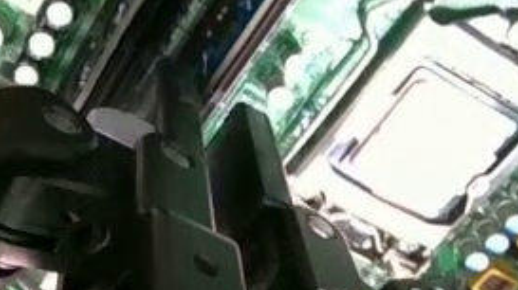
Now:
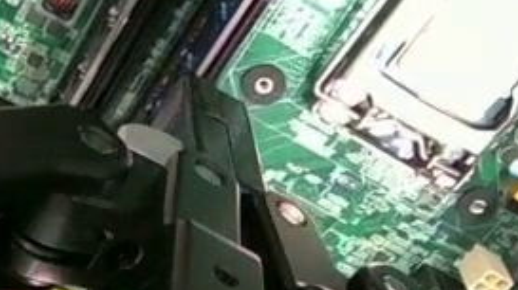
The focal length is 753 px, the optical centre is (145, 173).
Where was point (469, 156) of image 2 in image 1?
[425, 249]
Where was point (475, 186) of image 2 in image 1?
[432, 276]
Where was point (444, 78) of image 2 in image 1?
[398, 176]
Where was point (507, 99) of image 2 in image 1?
[462, 196]
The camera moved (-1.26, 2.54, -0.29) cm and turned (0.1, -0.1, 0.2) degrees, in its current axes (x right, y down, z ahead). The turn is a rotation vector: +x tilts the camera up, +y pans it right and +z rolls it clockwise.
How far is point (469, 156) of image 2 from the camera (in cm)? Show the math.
In image 1: (425, 249)
Lens distortion: small
Without the rotation = (425, 249) rotated by (-0.1, 0.1, -0.2) degrees = (427, 249)
Disparity in y = 249 − 156 = 93 px
Pixels from centre = 249 − 173 = 76 px
Depth = (focal length × move down − pixels from centre × move ahead) / disparity = (753 × 2.54 − 76 × (-0.29)) / 93 = (1912.62 − (-22.04)) / 93 = 1934.66 / 93 = 20.8 cm
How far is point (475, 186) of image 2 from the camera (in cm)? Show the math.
In image 1: (432, 276)
Lens distortion: small
Without the rotation = (432, 276) rotated by (-0.1, 0.1, -0.2) degrees = (434, 276)
Disparity in y = 276 − 186 = 90 px
Pixels from centre = 276 − 173 = 103 px
Depth = (focal length × move down − pixels from centre × move ahead) / disparity = (753 × 2.54 − 103 × (-0.29)) / 90 = (1912.62 − (-29.87)) / 90 = 1942.49 / 90 = 21.6 cm
